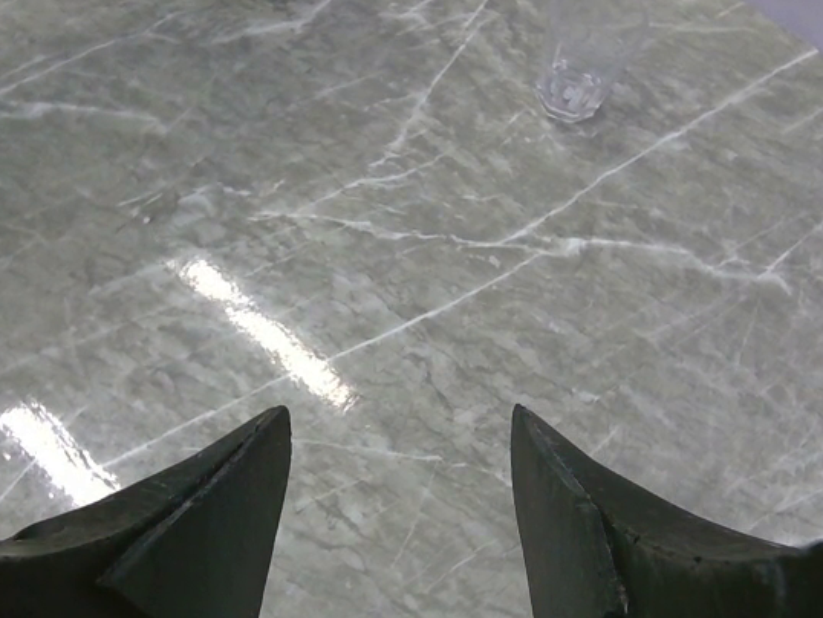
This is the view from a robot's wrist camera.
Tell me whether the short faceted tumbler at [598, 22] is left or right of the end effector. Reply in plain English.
I'm going with right.
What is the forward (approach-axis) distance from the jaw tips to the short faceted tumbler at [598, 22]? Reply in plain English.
409 mm forward.
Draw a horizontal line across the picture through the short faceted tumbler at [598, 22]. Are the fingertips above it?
No.
